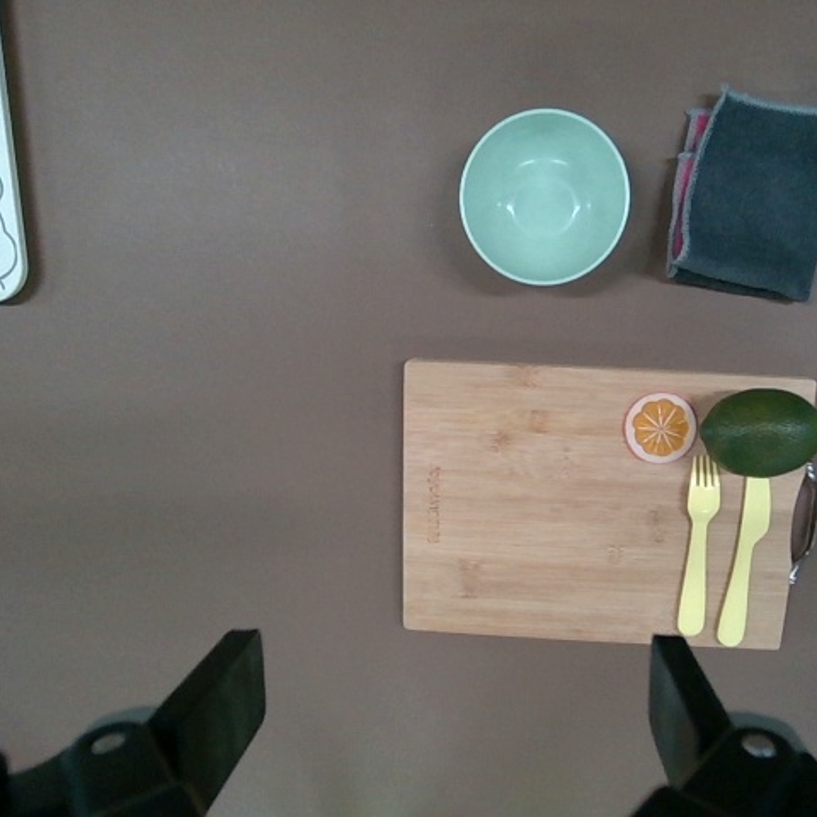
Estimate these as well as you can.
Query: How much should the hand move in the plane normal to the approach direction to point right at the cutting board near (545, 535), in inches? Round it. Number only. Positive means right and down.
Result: [2, 4]
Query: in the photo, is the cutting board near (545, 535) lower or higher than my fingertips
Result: Higher.
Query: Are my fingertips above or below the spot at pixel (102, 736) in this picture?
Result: Above.
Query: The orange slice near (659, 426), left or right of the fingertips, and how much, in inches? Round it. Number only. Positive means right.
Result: 5
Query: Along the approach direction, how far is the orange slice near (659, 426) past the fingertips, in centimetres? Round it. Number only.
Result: 36
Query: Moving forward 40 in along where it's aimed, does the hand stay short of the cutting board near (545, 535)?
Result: No.
